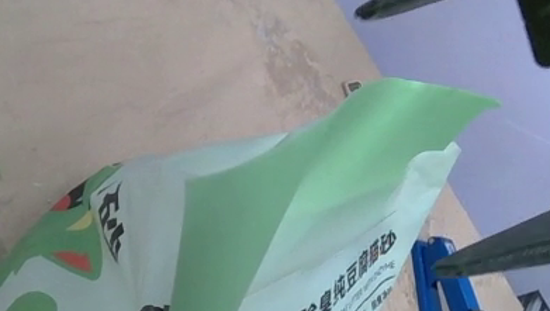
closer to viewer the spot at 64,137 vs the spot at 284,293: spot at 284,293
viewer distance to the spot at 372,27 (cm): 74.1
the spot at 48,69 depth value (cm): 42.2
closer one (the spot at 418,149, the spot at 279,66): spot at 418,149
